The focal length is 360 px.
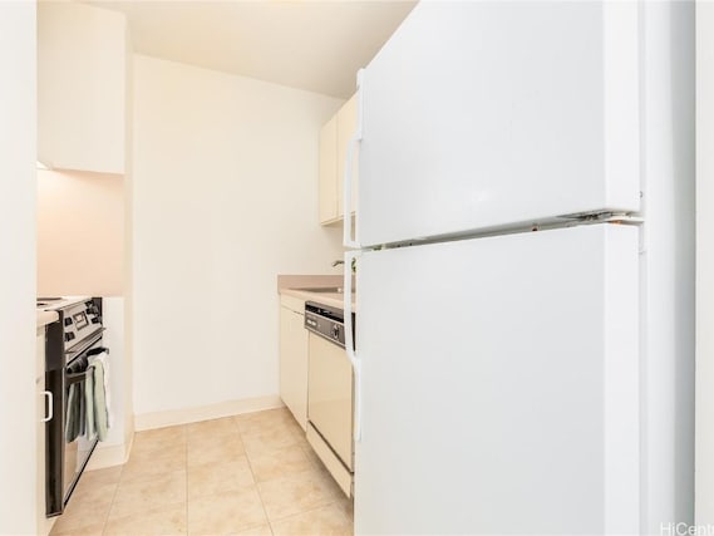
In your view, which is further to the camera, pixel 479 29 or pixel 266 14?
pixel 266 14

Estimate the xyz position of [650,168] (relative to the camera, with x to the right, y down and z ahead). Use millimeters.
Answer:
(395, -133, 485)

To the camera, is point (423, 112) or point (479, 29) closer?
point (479, 29)

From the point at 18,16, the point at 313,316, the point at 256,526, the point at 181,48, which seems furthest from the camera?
the point at 181,48

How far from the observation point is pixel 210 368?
2.62 m

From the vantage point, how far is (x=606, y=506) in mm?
458

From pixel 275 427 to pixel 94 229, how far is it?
1.62 metres

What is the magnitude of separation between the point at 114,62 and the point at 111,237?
3.16ft

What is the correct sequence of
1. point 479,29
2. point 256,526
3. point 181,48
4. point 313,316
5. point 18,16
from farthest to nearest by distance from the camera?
point 181,48
point 313,316
point 256,526
point 18,16
point 479,29

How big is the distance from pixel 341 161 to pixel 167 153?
120 cm

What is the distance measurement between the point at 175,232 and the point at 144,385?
41.0 inches

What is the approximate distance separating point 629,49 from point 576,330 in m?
0.38

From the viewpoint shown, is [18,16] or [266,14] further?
[266,14]

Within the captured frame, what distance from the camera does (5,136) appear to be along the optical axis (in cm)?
75

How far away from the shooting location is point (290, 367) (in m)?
2.45

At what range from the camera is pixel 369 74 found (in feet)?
3.53

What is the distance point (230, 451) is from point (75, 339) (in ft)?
3.52

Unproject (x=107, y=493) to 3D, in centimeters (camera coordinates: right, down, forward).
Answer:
(-118, 107, 175)

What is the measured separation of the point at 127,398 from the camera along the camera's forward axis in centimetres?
213

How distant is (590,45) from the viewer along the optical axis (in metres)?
0.47

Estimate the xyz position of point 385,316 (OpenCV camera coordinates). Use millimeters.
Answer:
(78, 131, 975)

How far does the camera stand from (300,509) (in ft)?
5.33

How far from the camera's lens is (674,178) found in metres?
0.51
